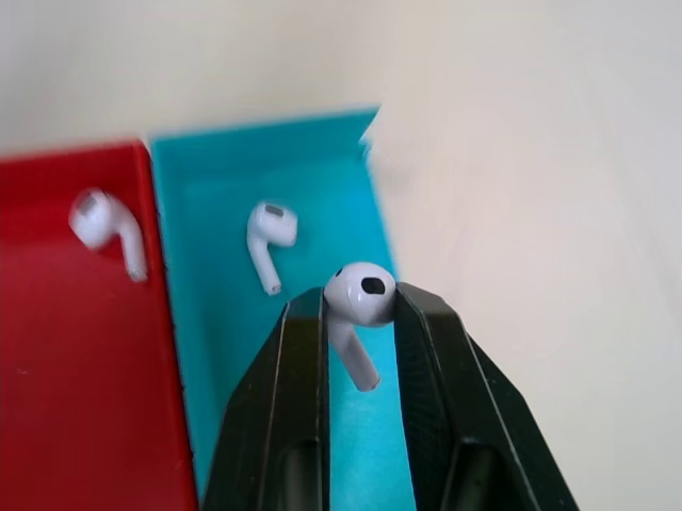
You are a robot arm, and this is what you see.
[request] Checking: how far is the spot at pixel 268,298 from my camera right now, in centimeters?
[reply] 16.1 cm
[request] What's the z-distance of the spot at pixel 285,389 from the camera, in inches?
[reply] 2.4 in
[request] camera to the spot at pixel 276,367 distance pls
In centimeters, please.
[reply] 6.6 cm
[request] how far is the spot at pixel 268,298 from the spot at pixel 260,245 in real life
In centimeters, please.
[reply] 2.1 cm
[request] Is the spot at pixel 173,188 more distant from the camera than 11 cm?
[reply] Yes
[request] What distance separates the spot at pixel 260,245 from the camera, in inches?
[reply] 6.1 in
